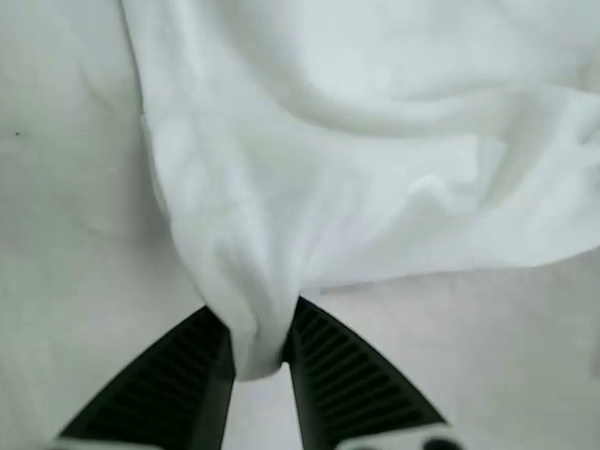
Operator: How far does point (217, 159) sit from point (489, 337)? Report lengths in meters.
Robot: 0.117 m.
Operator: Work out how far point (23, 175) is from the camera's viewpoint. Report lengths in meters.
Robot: 0.157 m.
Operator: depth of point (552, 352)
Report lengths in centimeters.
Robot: 17.8 cm.
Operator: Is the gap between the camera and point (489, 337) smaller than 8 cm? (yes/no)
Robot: No.
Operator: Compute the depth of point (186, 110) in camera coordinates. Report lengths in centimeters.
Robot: 15.2 cm.
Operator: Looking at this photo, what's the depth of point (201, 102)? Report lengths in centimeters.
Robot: 15.3 cm.
